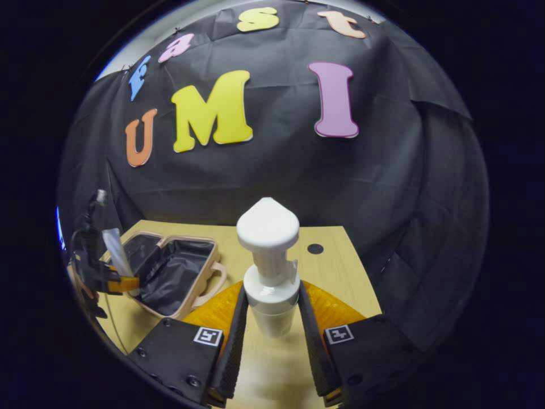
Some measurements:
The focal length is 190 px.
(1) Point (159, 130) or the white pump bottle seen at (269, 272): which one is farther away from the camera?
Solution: point (159, 130)
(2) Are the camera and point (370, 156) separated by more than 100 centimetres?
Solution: no
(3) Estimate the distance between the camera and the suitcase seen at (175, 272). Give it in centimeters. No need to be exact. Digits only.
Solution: 48
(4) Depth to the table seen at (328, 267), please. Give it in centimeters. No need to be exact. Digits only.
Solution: 52
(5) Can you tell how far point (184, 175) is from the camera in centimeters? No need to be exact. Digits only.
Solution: 71
